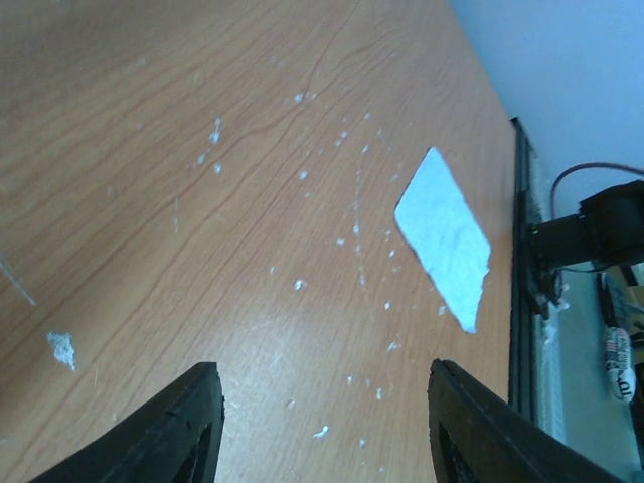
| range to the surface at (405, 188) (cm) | 32.5 |
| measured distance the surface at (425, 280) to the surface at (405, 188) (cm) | 7.7 |
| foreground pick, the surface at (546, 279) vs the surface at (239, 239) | surface at (239, 239) |
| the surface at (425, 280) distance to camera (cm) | 30.6 |
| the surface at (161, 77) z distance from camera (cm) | 18.0 |
